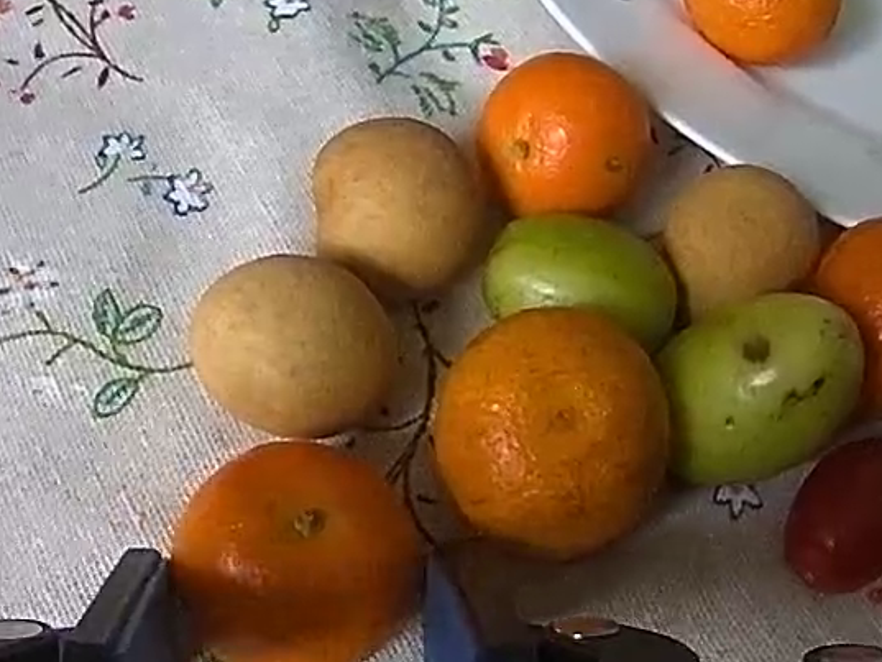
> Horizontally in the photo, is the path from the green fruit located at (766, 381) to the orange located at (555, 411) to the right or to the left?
left
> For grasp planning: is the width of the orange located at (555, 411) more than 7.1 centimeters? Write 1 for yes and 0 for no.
0
